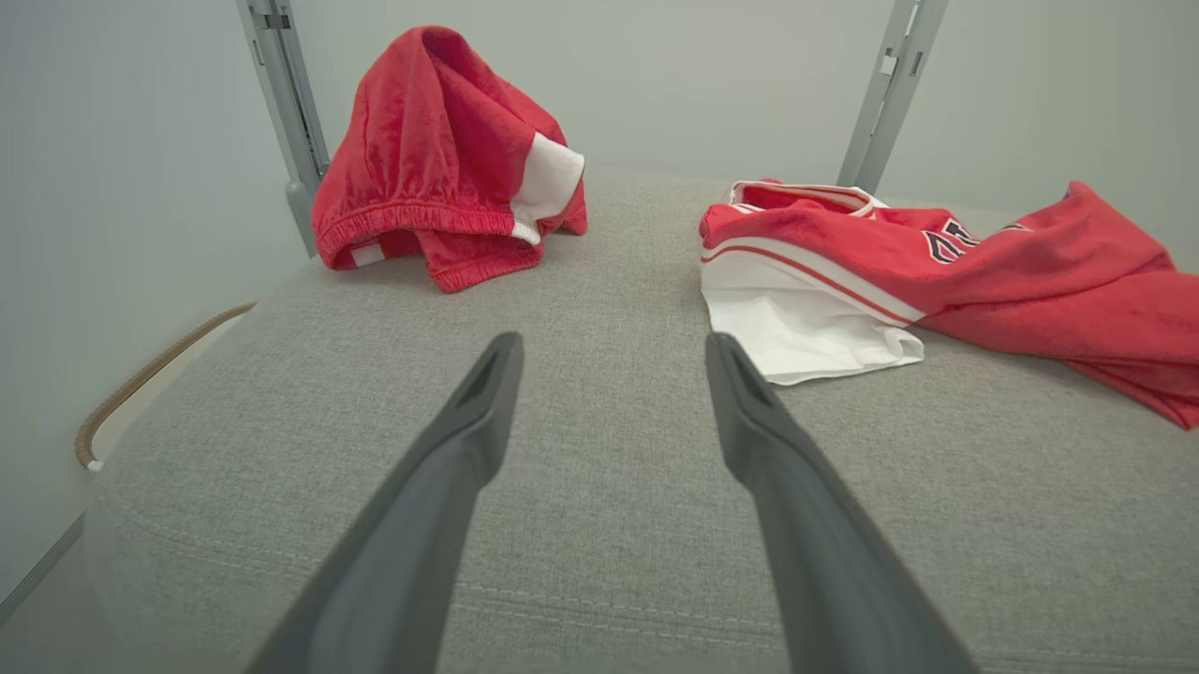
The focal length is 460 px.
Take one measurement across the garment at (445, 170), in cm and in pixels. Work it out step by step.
True span: about 17.9 cm
Opposite edges: (346, 132), (586, 224)
Apparent span = sqrt((586 - 346)^2 + (224 - 132)^2) = 257 px
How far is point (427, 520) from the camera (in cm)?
6.5
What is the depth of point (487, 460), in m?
0.083
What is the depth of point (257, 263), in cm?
70.4
